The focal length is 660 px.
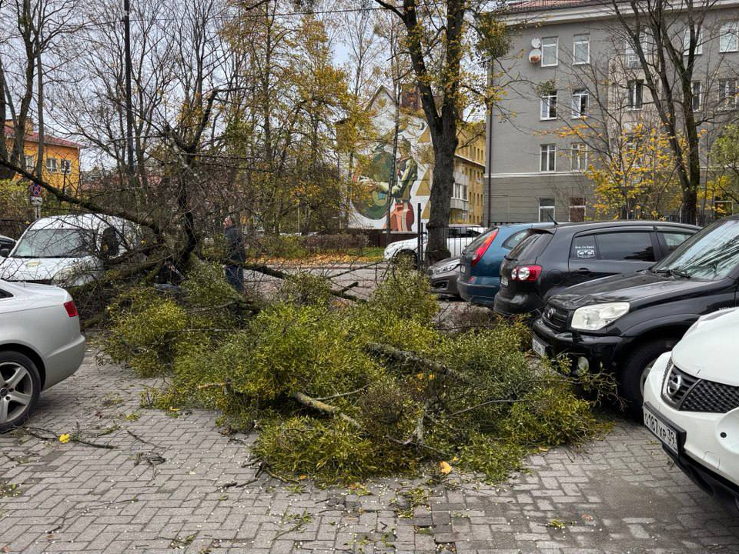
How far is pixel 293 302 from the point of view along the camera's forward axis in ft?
26.9

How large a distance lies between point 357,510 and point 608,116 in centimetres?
2184

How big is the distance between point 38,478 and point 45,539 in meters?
1.05

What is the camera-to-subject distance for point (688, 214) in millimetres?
18063

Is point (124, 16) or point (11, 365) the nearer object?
point (11, 365)

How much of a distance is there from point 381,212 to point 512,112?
34.9m

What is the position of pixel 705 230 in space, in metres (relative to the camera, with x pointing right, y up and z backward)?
(3.31, 0.46, -6.41)

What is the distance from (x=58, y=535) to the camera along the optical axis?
12.3 ft

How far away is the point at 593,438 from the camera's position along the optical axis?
517 centimetres

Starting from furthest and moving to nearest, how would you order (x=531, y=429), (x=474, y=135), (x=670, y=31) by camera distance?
1. (x=474, y=135)
2. (x=670, y=31)
3. (x=531, y=429)

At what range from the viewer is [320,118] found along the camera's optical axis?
70.1ft

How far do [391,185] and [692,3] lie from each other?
1155 inches

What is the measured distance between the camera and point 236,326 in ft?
26.3

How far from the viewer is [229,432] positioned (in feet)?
18.1

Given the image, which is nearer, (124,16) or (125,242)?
(125,242)

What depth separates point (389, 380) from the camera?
5283 mm

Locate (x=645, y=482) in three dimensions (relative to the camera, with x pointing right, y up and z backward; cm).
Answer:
(184, -137, -434)

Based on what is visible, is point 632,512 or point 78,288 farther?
point 78,288

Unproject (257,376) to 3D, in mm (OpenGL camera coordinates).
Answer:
(-911, -813, -5402)

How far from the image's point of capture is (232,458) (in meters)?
4.96

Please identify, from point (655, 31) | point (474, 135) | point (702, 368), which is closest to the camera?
point (702, 368)

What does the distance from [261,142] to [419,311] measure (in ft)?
27.2

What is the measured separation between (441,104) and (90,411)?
14358mm
